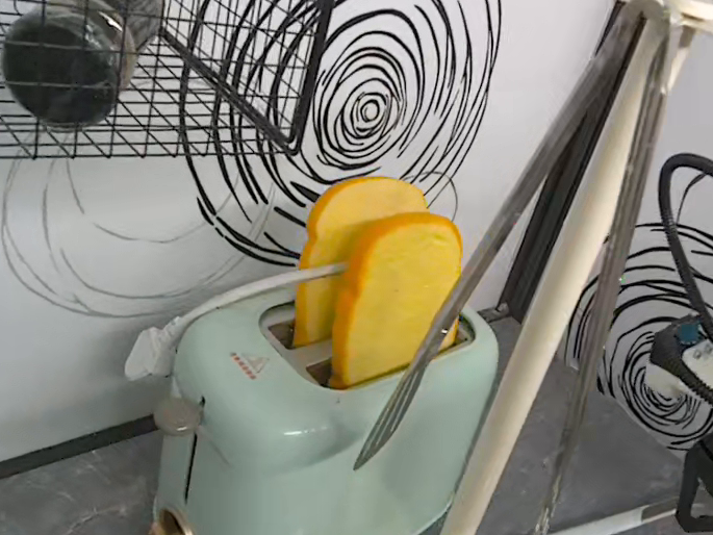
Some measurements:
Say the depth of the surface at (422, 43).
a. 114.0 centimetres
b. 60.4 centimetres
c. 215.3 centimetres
b.
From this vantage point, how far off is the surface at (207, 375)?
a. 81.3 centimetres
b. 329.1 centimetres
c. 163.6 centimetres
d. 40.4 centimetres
d.
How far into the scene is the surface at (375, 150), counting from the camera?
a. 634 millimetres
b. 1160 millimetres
a.
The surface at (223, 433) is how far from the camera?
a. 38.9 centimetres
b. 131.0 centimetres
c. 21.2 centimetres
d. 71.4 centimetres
a.
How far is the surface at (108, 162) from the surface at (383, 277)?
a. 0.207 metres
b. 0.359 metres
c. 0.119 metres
a.
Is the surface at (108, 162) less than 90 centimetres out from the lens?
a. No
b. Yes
b.
